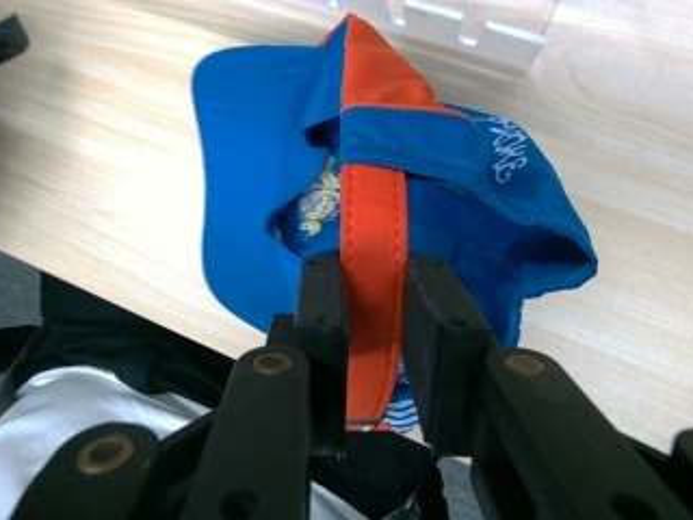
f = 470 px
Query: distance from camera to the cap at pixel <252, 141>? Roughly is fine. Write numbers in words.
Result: Thirty centimetres.
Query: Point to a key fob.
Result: Key fob not found.
